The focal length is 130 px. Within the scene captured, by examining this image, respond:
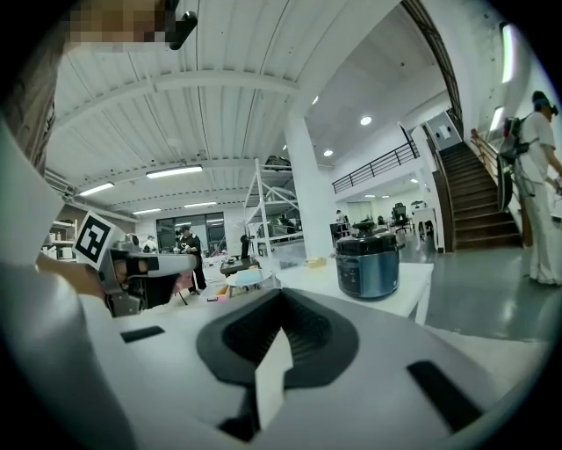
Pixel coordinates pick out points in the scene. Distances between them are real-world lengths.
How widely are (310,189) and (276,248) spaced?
32.55 inches

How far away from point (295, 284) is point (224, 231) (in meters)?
5.72

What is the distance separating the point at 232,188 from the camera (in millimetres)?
4558

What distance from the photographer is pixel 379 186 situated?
5.62 metres

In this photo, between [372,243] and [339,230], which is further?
[339,230]

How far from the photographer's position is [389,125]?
14.113ft

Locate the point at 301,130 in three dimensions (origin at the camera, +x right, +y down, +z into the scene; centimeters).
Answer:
(27.6, -122.3, 154.8)

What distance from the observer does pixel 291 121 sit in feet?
4.97

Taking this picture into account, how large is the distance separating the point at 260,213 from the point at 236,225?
395.2cm

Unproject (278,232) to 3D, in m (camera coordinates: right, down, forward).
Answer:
(-0.026, 0.123, 1.593)

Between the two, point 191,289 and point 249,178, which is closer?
point 191,289

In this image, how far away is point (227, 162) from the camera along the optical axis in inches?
108.13

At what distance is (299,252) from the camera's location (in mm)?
1723

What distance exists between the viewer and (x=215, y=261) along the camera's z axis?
5.54 m

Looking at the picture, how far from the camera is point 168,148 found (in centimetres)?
185.6

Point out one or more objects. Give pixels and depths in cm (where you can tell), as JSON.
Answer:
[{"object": "cooker", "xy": [366, 260], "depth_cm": 38.9}, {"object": "person", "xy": [538, 180]}]

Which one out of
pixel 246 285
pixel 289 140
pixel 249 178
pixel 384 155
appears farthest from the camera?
pixel 384 155

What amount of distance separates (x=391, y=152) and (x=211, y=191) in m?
7.77
